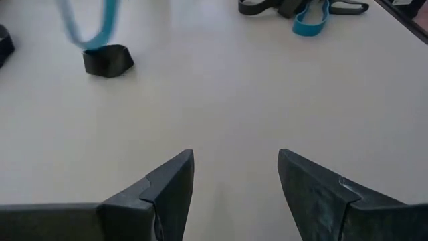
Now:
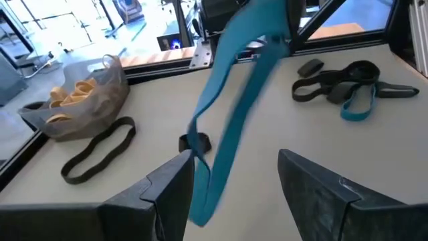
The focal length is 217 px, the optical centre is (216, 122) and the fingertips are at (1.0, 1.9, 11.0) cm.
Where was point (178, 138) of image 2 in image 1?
[82, 53]
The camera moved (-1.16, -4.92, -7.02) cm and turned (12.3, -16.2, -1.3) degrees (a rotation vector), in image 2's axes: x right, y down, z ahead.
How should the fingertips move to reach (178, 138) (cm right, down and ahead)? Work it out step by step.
Match in image 1: (82, 53)
Lens distortion: small
Without the rotation = (82, 53) rotated by (-12.3, 16.2, 1.3) degrees = (160, 105)
Shift in y = 105 - 138 = -33 px
Pixels from centre = 105 - 122 = -17 px
Depth = (focal length * move down - pixels from centre * move ahead) / shift = (217 * (-4.92) - (-17) * (-7.02)) / (-33) = (-1067.64 - 119.34) / (-33) = -1186.98 / (-33) = 36.0 cm
Right of the camera = (x - centre x) * depth / focal length = (178 - 216) * 36.0 / 217 = -6.3 cm
Down from the camera = (y - centre y) * depth / focal length = (138 - 122) * 36.0 / 217 = 2.7 cm
From the fingertips = (right, down, depth) - fingertips = (-6.3, 2.7, 36.0) - (1.0, 1.9, 11.0) = (-7.3, 0.8, 25.0) cm
Between the fingers? no
